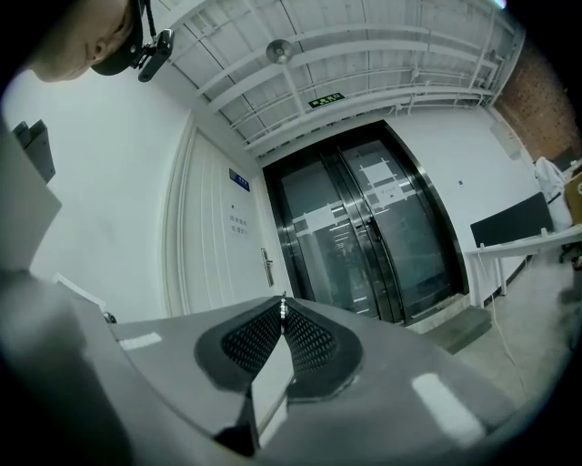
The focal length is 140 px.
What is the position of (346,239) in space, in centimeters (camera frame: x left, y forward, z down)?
(-61.3, 141.2, 11.2)

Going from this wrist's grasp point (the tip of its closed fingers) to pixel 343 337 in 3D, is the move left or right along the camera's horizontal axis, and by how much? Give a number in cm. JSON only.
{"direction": "right", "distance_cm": 3.1}

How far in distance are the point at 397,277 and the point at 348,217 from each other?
82.3cm

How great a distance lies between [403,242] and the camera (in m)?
1.18

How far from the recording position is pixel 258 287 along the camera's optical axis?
37.17 inches

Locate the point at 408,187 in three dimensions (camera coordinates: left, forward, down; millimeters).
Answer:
(-1378, 1248, -479)

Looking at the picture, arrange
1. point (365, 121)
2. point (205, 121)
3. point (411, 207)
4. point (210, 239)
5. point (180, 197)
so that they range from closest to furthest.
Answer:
point (180, 197)
point (210, 239)
point (205, 121)
point (411, 207)
point (365, 121)

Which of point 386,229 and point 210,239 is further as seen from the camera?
point 386,229

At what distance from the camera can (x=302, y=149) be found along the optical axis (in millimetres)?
1714

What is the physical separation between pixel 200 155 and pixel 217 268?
76.1cm

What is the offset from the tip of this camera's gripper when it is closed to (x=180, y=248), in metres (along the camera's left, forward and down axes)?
(0.448, 0.376, 0.029)

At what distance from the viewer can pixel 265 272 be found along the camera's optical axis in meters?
1.09

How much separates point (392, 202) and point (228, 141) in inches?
72.66

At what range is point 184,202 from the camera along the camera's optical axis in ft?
1.92

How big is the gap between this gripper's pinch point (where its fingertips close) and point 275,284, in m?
1.14

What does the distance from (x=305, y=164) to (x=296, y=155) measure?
0.605 feet

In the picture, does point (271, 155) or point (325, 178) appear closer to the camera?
point (325, 178)

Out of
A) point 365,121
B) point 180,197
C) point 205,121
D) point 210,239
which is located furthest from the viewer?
point 365,121

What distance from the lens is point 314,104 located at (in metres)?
0.96

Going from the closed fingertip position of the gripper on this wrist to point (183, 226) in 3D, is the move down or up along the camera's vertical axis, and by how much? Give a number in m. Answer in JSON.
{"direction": "up", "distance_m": 0.068}

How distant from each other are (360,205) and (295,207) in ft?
2.55

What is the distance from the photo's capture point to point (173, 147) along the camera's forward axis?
52.7 centimetres

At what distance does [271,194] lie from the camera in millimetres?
1740

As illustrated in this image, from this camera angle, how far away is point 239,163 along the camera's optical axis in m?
1.26

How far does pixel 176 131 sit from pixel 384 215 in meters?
1.90

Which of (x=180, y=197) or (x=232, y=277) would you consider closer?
(x=180, y=197)

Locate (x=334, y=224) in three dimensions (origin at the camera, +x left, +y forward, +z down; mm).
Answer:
(-502, 1487, -57)
